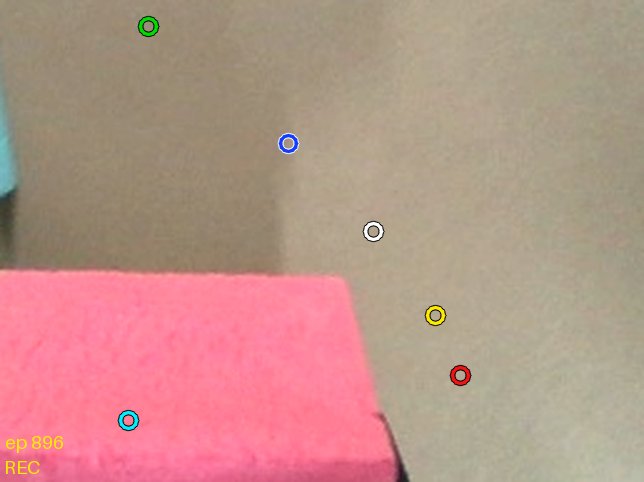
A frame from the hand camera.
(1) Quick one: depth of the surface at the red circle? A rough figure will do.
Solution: 23 cm
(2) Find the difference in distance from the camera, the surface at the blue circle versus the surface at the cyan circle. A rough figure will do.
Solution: 10 cm
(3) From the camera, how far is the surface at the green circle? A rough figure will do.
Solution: 21 cm
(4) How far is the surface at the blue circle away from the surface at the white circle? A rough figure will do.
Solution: 3 cm
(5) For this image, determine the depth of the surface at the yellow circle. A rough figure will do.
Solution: 22 cm
